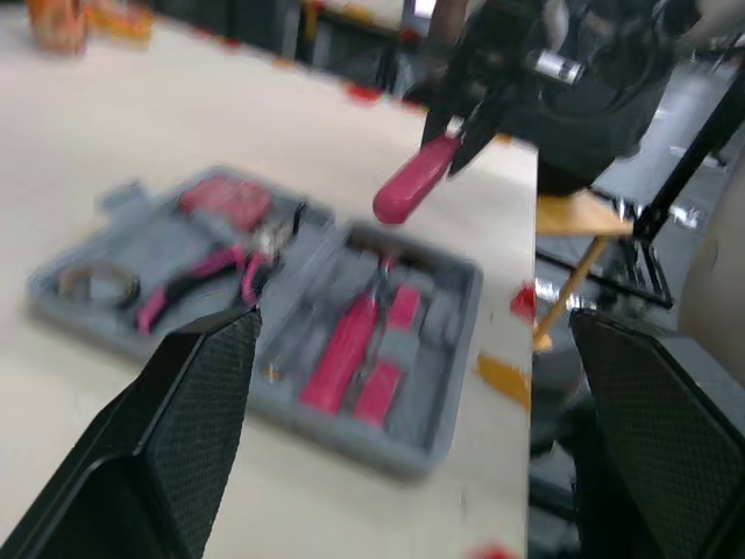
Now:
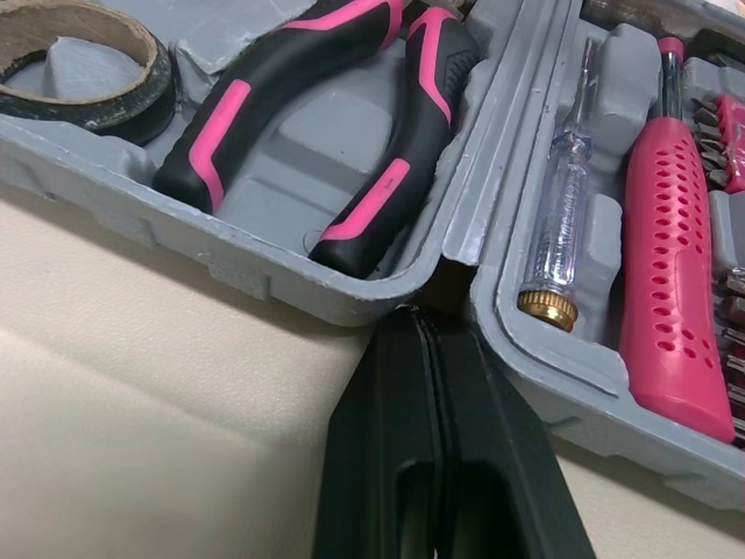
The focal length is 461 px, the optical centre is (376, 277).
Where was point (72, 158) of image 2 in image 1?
[96, 320]
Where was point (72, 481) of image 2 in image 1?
[81, 424]
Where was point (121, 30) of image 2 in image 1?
[119, 272]
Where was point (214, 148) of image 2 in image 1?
[148, 315]
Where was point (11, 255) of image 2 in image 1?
[66, 355]
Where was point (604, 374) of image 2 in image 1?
[276, 388]
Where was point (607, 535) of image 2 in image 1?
[281, 453]
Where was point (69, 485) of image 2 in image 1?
[79, 425]
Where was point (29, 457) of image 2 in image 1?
[67, 417]
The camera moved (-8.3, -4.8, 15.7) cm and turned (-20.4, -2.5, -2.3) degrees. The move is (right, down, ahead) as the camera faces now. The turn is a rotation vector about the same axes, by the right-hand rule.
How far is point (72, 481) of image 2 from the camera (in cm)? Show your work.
Match in image 1: (81, 424)
Lens distortion: small
Without the rotation = (81, 424) rotated by (20.4, 2.5, 2.3) degrees = (118, 243)
Disparity in y = 243 - 481 = -238 px
Pixels from centre = 243 - 277 = -34 px
Depth = (focal length * move down - pixels from centre * move ahead) / disparity = (461 * (-4.8) - (-34) * 15.7) / (-238) = (-2212.8 - (-533.8)) / (-238) = -1679 / (-238) = 7.1 cm
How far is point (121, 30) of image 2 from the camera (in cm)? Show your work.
Match in image 1: (119, 272)
Lens distortion: small
Without the rotation = (119, 272) rotated by (20.4, 2.5, 2.3) degrees = (131, 91)
Disparity in y = 91 - 30 = 61 px
Pixels from centre = 91 - 277 = -186 px
Depth = (focal length * move down - pixels from centre * move ahead) / disparity = (461 * (-4.8) - (-186) * 15.7) / 61 = (-2212.8 - (-2920.2)) / 61 = 707.4 / 61 = 11.6 cm
